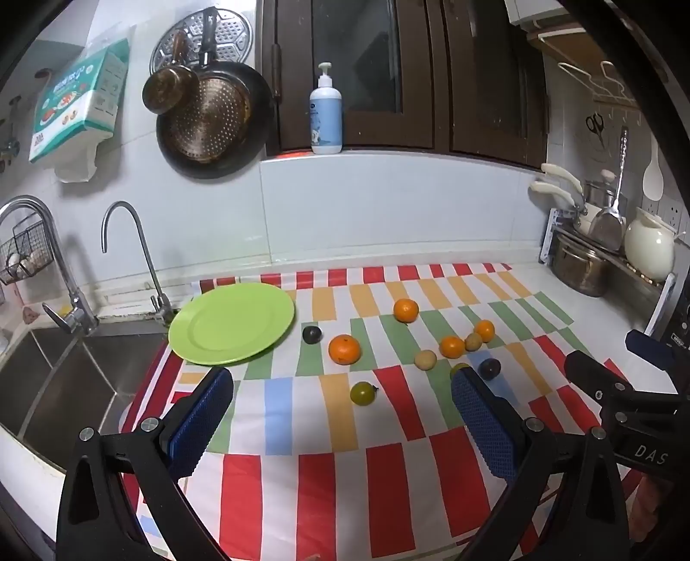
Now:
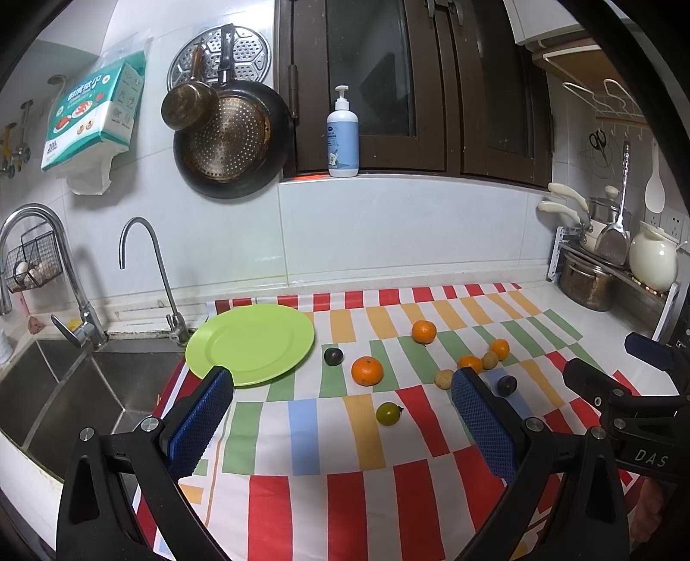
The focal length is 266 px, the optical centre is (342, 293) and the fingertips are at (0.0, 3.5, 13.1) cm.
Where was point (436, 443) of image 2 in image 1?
[412, 426]
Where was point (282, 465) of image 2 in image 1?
[255, 444]
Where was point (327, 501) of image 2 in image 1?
[297, 482]
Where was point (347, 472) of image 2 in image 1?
[319, 453]
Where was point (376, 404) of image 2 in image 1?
[351, 383]
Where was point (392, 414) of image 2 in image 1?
[366, 394]
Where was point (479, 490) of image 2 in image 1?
[455, 480]
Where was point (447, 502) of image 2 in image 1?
[421, 489]
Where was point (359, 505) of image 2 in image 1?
[329, 487]
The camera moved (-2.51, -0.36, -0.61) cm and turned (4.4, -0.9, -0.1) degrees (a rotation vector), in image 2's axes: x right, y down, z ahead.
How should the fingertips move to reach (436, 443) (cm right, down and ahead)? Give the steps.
Same point in image 1: (412, 426)
Lens distortion: too large to triangulate
Depth by eye ≈ 24.9 cm
Right of the camera ≈ 10.5 cm
Down from the camera ≈ 16.7 cm
From the fingertips = (right, down, depth) − fingertips = (10.5, 16.7, 24.9) − (0.0, 3.5, 13.1) = (10.5, 13.2, 11.8) cm
Between the fingers? no
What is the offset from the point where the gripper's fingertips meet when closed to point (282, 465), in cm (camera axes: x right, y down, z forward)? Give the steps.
Same point in image 1: (255, 444)
Lens distortion: too large to triangulate
Depth by eye ≈ 23.2 cm
Right of the camera ≈ -6.3 cm
Down from the camera ≈ 18.1 cm
From the fingertips = (right, down, depth) − fingertips = (-6.3, 18.1, 23.2) − (0.0, 3.5, 13.1) = (-6.3, 14.6, 10.1) cm
Between the fingers? no
